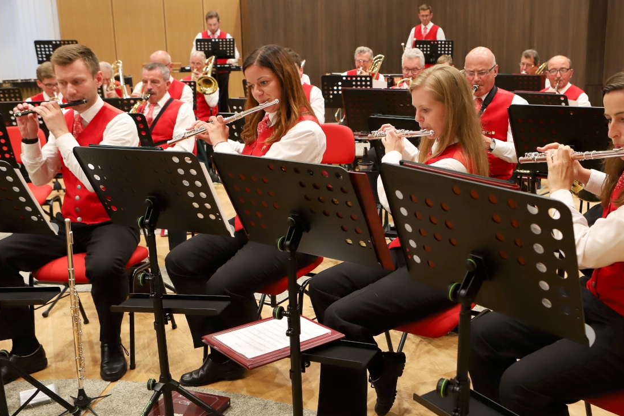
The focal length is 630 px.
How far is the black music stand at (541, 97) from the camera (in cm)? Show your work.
Endpoints: (514, 93), (567, 97)
True span ~ 35.4 cm
Apparent span = sqrt((567 - 514)**2 + (97 - 93)**2) = 53 px
Depth = focal length * true span / apparent span = 630 * 35.4 / 53 = 420.8 cm
